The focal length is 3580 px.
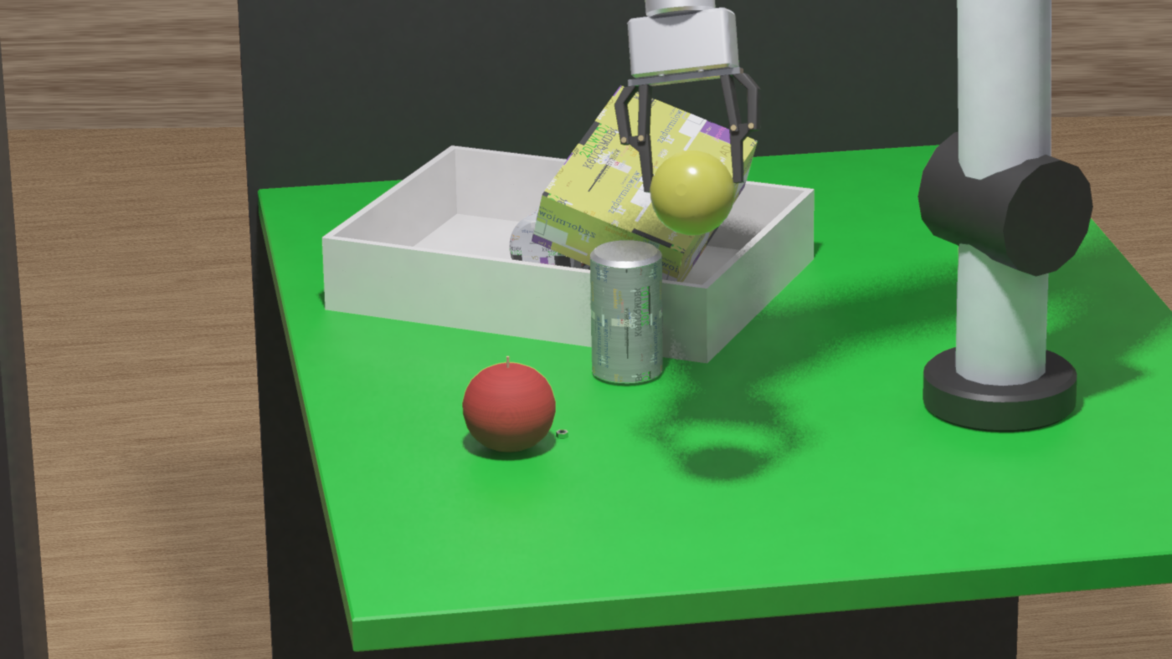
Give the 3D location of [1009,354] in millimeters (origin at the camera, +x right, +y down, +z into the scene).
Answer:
(377, 22, 3190)

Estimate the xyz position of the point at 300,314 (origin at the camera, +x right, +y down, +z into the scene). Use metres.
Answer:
(-0.279, -0.014, 3.489)

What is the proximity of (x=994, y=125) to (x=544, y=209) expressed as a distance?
48.2 cm

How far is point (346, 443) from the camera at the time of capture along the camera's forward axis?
10.464 ft

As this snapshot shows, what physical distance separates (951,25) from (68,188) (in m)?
3.019

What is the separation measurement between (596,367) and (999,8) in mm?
525

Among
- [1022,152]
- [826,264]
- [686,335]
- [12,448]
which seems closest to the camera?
[12,448]

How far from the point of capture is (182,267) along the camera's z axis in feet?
20.325

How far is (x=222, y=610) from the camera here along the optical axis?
4.924 m

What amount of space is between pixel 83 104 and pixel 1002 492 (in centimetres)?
410.1

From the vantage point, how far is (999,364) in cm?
319.4

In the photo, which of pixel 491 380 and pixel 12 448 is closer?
pixel 12 448

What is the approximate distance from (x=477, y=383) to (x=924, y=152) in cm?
93.9

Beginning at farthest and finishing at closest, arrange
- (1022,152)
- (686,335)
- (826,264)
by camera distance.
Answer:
(826,264) → (686,335) → (1022,152)

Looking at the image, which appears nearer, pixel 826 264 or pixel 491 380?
pixel 491 380

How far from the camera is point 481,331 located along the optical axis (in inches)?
135.42

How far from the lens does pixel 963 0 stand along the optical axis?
309.0cm

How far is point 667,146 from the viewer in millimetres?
3460

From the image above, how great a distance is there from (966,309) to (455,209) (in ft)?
2.410

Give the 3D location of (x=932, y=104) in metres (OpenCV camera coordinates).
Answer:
(0.380, -0.247, 3.926)

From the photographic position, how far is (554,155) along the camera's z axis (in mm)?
3878

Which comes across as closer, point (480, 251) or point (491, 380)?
point (491, 380)

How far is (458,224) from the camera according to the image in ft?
12.194
